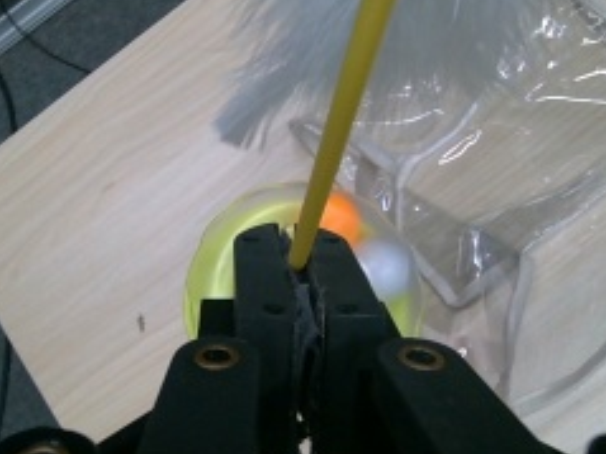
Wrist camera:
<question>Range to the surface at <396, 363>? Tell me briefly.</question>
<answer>Depth: 7.5 centimetres.</answer>
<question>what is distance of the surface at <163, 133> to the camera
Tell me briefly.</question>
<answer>About 48.9 centimetres.</answer>
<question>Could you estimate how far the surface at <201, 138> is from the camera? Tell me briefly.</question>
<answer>It's about 48.7 centimetres away.</answer>
